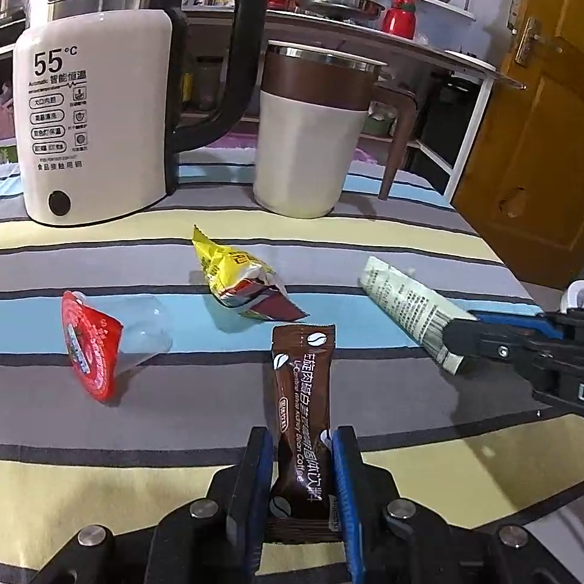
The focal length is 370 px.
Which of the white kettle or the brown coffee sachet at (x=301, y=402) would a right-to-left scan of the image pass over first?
The brown coffee sachet.
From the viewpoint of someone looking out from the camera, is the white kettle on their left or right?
Left.
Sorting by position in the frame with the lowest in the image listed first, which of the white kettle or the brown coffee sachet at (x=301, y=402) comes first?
The brown coffee sachet.
